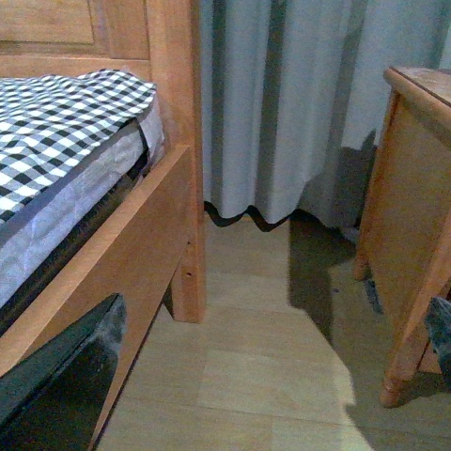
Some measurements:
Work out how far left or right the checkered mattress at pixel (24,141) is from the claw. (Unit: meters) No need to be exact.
The sideways correction needed to align the end effector with the checkered mattress at pixel (24,141) is 0.17 m left.
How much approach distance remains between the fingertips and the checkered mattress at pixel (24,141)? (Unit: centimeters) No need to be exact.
Looking down the gripper's axis, the fingertips are behind the checkered mattress at pixel (24,141) by 21 cm.
